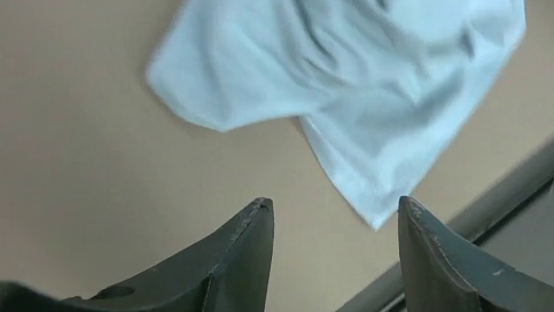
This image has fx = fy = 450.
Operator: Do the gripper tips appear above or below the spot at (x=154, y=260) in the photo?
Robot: above
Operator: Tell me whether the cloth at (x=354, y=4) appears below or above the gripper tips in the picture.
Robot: above
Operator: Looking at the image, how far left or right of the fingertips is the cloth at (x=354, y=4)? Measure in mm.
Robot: 13 mm to the right
